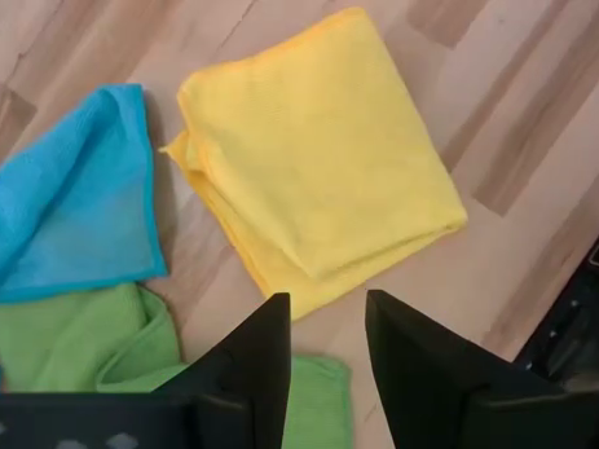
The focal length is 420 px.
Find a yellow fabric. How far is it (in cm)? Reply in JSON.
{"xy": [302, 150], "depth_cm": 25.8}
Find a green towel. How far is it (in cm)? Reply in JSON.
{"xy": [86, 340], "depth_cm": 26.3}
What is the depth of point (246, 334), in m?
0.08
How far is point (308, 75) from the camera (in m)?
0.26
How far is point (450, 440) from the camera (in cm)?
6.2
